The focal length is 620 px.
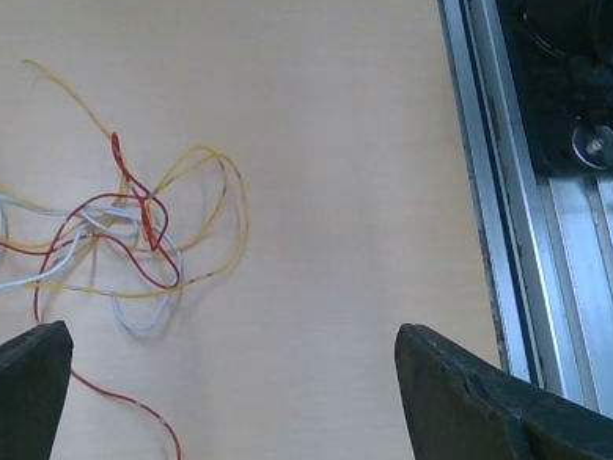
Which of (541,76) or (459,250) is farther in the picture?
(541,76)

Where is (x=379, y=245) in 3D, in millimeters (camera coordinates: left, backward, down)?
(-38, -328, 9)

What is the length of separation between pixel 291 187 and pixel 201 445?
13.9cm

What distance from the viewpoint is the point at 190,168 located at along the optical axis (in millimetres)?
324

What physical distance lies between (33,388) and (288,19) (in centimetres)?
29.6

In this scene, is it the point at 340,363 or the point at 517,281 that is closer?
the point at 340,363

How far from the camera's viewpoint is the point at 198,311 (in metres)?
0.297

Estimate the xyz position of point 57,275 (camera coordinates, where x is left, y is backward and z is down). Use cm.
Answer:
(12.2, -29.0, 2.2)

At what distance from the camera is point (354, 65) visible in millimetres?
366

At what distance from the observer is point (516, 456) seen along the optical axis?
8.4 centimetres

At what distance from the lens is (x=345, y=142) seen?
0.346 m

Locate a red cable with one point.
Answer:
(179, 457)

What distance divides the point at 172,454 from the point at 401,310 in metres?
0.133

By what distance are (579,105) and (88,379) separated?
1.009 feet

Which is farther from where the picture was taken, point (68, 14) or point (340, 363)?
point (68, 14)

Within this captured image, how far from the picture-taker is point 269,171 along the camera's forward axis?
0.331m

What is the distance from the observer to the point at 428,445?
0.412 ft

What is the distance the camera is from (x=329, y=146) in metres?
0.343
